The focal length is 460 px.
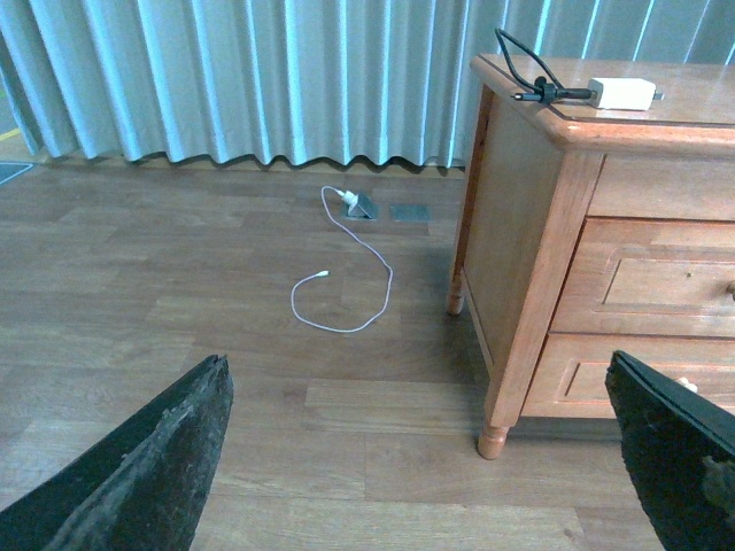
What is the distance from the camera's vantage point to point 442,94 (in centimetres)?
159.7

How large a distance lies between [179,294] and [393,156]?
1032 millimetres

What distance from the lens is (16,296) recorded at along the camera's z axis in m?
1.02

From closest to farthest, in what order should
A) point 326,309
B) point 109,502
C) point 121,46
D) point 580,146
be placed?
point 109,502, point 580,146, point 326,309, point 121,46

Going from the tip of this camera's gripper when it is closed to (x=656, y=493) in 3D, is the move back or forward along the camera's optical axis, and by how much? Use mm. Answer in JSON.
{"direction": "back", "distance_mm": 18}

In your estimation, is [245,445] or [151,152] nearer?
[245,445]

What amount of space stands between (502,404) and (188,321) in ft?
2.18

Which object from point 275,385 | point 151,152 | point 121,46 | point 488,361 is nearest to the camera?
point 488,361

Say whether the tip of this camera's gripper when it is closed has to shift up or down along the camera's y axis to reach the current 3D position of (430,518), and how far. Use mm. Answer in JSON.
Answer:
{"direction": "down", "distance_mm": 302}

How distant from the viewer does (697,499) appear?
0.243 feet

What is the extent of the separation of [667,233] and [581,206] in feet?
0.34

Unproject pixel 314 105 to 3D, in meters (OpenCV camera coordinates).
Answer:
(-0.188, -0.626, 1.616)

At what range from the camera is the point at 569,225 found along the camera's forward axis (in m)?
0.46

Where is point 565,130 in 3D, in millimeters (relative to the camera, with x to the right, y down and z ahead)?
(173, -132, 397)

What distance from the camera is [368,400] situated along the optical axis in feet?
2.63

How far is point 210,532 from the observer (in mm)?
601

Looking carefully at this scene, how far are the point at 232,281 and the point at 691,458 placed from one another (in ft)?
3.57

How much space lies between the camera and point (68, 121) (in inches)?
64.82

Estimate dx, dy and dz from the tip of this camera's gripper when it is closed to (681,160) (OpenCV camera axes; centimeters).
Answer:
(28.0, -13.3, 31.5)

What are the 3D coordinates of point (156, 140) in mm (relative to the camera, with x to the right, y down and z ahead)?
(-774, -520, 1674)

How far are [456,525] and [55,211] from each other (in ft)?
4.69

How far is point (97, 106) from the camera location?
159.5cm

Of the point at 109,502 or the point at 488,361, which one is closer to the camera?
the point at 109,502

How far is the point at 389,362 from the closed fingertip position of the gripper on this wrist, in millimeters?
793

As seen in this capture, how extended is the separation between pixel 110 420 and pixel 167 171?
1172 mm

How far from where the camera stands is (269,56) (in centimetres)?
150.0

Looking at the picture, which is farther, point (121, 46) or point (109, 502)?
point (121, 46)
